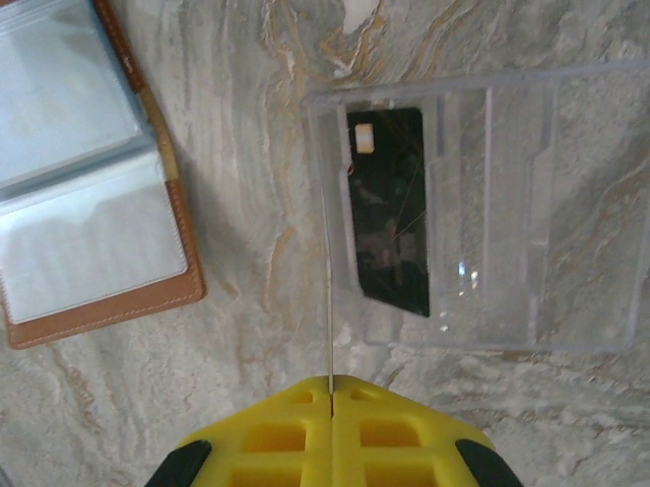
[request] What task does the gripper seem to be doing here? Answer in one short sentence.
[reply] It seems to be moving a card between a clear plastic tray and an open wallet.
[request] Which one's nearer, the card holder at (91, 203) or pixel (181, 461)? Use a full sentence.
[reply] Comparing the card holder at (91, 203) and pixel (181, 461), the smaller distance from the camera belongs to pixel (181, 461).
[request] What's the distance to pixel (535, 176) from the camera position? Use a full sentence.
[reply] Pixel (535, 176) has a depth from the camera of 188mm.
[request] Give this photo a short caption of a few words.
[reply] Gripper above a wallet and clear tray
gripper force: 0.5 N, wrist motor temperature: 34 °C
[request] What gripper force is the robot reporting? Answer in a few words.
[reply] 0.5 N
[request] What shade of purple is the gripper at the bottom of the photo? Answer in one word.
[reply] Yellow
